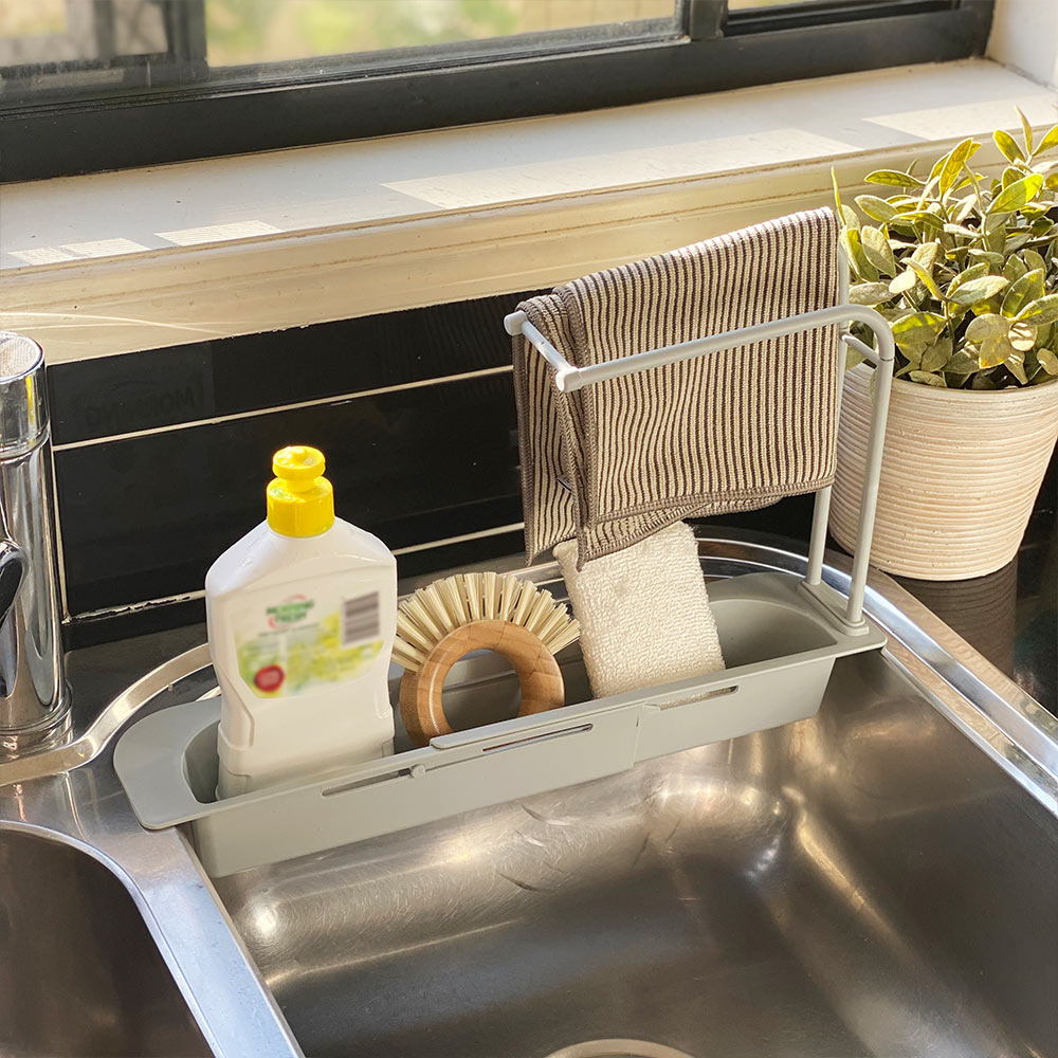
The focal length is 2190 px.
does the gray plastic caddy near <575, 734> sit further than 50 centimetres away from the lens Yes.
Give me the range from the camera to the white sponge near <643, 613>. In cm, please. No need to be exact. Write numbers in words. One hundred twenty-eight centimetres.
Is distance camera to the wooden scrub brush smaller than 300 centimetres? Yes.
